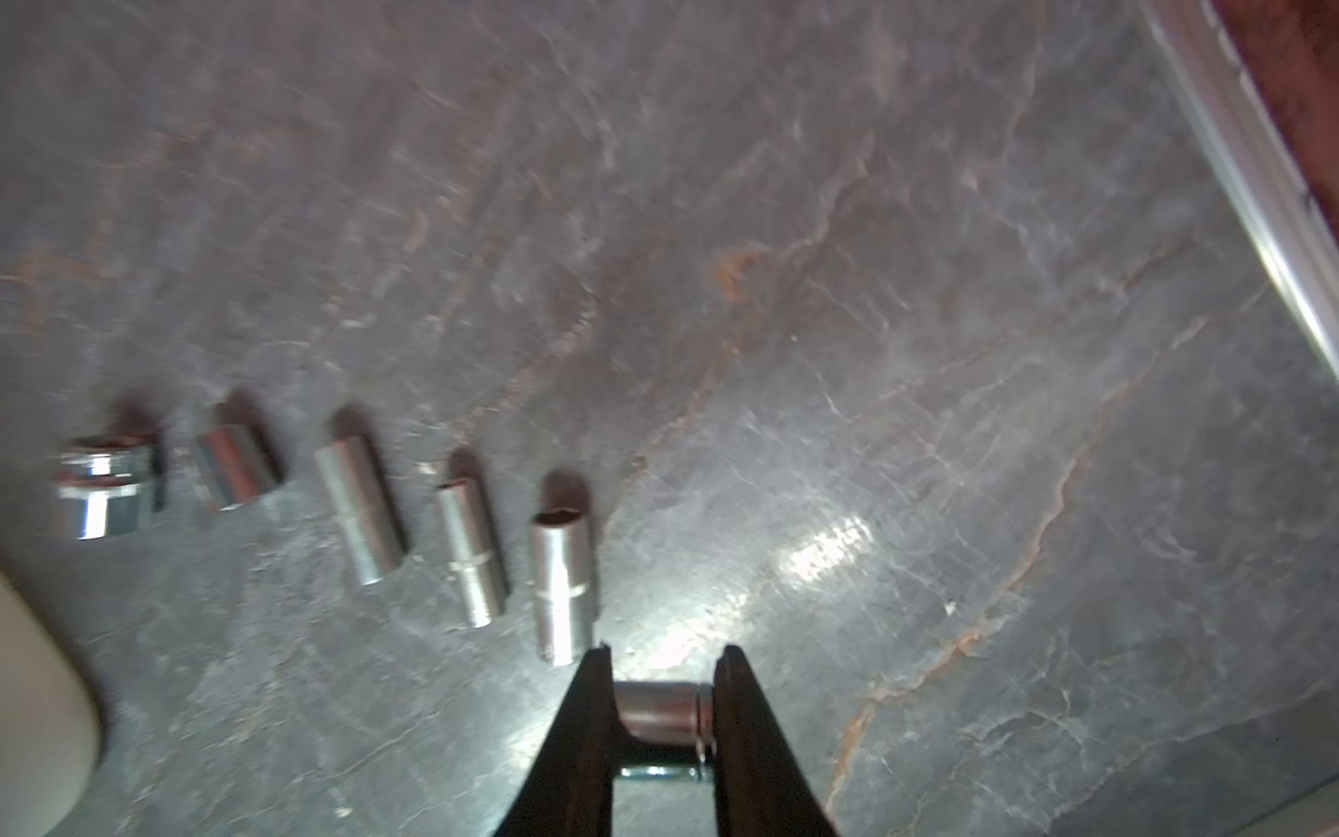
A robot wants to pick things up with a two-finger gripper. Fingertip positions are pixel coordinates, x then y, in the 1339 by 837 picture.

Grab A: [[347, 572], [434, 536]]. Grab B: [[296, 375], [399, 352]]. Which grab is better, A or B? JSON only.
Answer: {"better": "A", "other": "misses"}

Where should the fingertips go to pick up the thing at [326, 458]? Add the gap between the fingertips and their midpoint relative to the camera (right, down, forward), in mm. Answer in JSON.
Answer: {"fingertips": [[324, 518], [417, 489]], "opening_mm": 38, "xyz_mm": [-107, 32, 173]}

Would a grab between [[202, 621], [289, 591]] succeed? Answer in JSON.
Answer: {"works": false, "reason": "misses"}

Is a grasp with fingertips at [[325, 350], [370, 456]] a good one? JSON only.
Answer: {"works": false, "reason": "misses"}

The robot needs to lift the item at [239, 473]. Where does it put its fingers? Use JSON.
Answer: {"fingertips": [[204, 386], [298, 538]]}

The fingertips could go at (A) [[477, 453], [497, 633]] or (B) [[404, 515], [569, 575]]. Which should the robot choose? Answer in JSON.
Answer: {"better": "A", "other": "blocked"}

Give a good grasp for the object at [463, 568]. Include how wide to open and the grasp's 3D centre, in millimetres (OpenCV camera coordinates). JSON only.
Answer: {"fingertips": [[444, 555], [513, 539]], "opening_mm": 27, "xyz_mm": [-67, 46, 174]}

